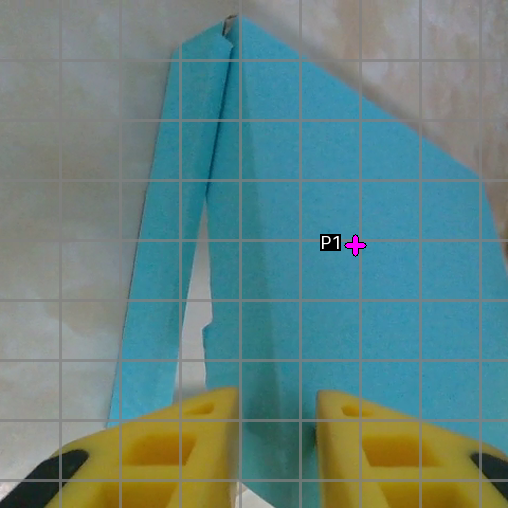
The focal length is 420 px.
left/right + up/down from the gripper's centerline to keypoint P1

2.5 cm to the right and 1.7 cm up

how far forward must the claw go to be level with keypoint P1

5.3 cm

